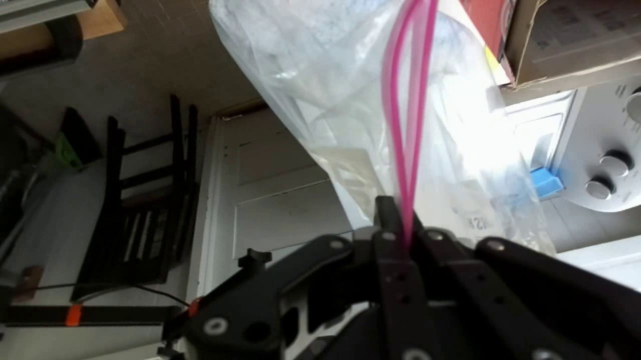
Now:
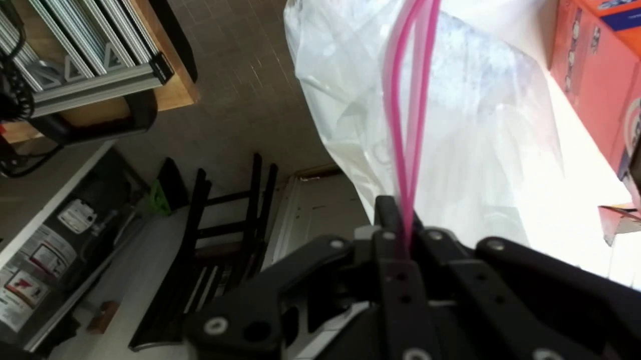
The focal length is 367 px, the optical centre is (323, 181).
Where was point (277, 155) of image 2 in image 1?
[195, 96]
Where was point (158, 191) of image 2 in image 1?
[65, 145]
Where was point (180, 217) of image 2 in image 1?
[94, 171]
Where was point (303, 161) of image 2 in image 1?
[223, 100]
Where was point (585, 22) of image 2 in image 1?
out of view
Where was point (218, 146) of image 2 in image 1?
[128, 90]
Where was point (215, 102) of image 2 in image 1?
[118, 40]
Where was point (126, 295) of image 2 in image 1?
[51, 257]
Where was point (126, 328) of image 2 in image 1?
[62, 286]
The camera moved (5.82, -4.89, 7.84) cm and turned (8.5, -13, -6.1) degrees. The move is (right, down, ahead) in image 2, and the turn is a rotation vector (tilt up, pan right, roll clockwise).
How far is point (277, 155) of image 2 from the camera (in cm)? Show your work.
Same point in image 1: (195, 96)
Lens distortion: small
Corrected for the turn = (195, 96) rotated by (-8.5, 13, 6.1) degrees = (291, 147)
Shift in x = 291 - 277 = 14 px
Pixels from centre = 291 - 323 = -32 px
Depth = (focal length * move right - pixels from centre * move ahead) / shift = (367 * 5.82 - (-32) * 7.84) / 14 = (2135.94 - (-250.88)) / 14 = 2386.82 / 14 = 170.5 cm
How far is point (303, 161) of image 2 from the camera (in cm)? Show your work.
Same point in image 1: (223, 100)
Lens distortion: small
Corrected for the turn = (223, 100) rotated by (-8.5, 13, 6.1) degrees = (316, 152)
Shift in x = 316 - 303 = 13 px
Pixels from centre = 316 - 323 = -7 px
Depth = (focal length * move right - pixels from centre * move ahead) / shift = (367 * 5.82 - (-7) * 7.84) / 13 = (2135.94 - (-54.88)) / 13 = 2190.82 / 13 = 168.5 cm
